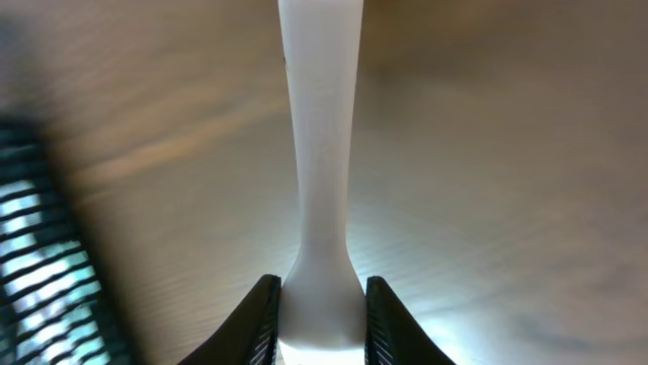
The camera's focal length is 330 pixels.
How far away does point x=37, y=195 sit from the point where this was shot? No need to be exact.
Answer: 23 centimeters
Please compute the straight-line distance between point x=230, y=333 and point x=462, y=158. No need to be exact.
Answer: 17 centimeters
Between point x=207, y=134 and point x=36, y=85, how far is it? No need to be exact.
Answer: 14 centimeters
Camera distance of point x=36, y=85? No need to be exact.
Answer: 24 centimeters
